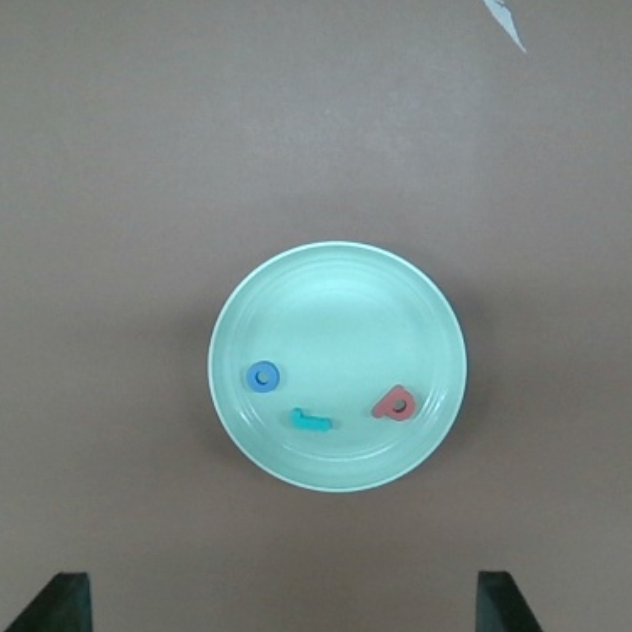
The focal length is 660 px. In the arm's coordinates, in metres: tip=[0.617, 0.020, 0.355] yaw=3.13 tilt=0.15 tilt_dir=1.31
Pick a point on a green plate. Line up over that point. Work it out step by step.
Green plate: pixel (349, 324)
Going straight down, the gripper lands at: (330, 314)
Error right in the picture ~ 0.015 m
Error up in the picture ~ -0.009 m
Picture right, in the arm's axes = (cos(yaw), sin(yaw)) = (cos(3.13), sin(3.13)) = (-1.000, 0.012)
Picture up, in the arm's axes = (-sin(yaw), cos(yaw)) = (-0.012, -1.000)
Move = error right * picture right + error up * picture up = 0.015 * (-1.000, 0.012) + (-0.009) * (-0.012, -1.000) = (-0.015, 0.009) m
Goal = tip + move = (0.617, 0.020) + (-0.015, 0.009) = (0.602, 0.029) m
Distance to move = sqrt((-0.015)**2 + 0.009**2) = 0.017 m
Lined up before moving (within 0.02 m)? 0.017 < 0.02, so yes
